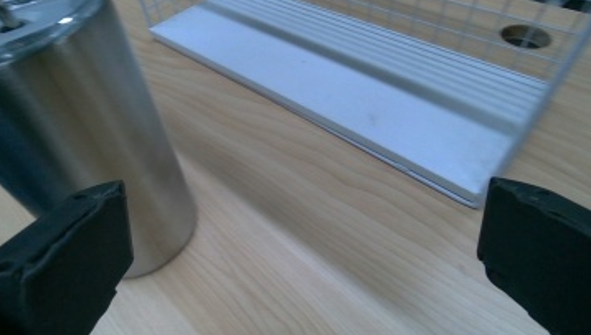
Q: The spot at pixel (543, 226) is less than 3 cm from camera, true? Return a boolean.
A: False
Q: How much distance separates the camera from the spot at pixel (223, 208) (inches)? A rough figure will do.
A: 10 in.
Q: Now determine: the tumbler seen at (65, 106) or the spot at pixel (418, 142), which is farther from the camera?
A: The spot at pixel (418, 142).
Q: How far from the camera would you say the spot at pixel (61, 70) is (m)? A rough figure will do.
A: 0.13 m.
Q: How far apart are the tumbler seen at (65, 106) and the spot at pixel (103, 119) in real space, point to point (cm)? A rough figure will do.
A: 2 cm.
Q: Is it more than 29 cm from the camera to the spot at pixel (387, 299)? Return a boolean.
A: False
